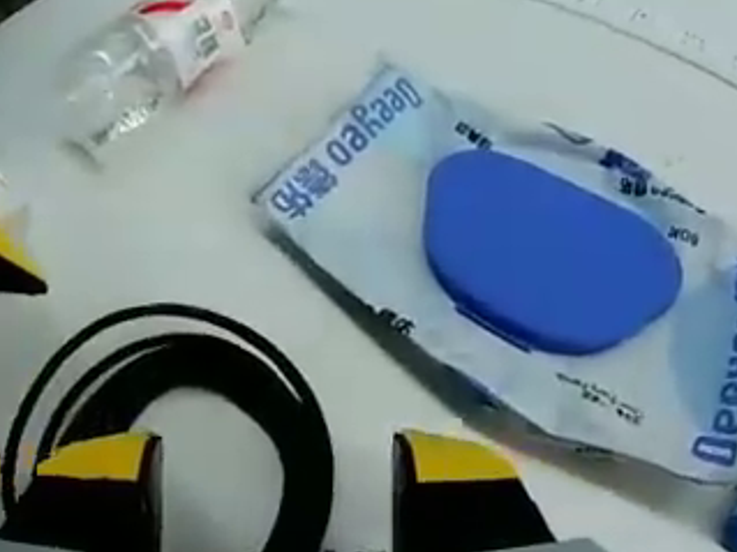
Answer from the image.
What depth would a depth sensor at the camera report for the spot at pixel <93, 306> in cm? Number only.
18.2
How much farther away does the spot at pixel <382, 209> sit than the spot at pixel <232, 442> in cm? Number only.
4.0
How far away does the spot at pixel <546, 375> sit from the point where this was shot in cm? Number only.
14.7
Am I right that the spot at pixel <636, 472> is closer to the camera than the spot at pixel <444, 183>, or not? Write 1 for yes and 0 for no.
1
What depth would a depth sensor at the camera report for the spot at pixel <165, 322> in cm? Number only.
17.7
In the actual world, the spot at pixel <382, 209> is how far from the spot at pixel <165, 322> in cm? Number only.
9.6
